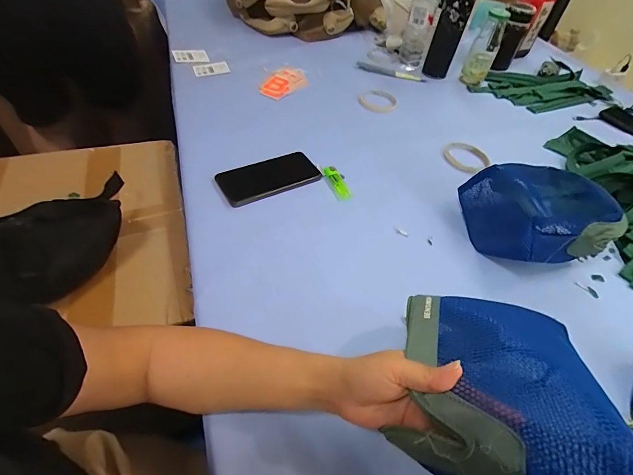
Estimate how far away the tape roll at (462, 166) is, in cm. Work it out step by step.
Edge pixels: (443, 147), (489, 166)
True size parallel to the image plane ≈ 9.9 cm
Apparent size = sqrt((489 - 443)^2 + (166 - 147)^2) = 50 px
Focal length ≈ 350 px
Depth = focal length * true size / apparent size = 350 * 9.9 / 50 = 69.3 cm
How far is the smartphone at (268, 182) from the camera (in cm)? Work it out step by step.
Edge pixels: (222, 193), (312, 163)
True size parallel to the image plane ≈ 16.2 cm
Apparent size = sqrt((312 - 222)^2 + (193 - 163)^2) = 95 px
Depth = focal length * true size / apparent size = 350 * 16.2 / 95 = 59.7 cm
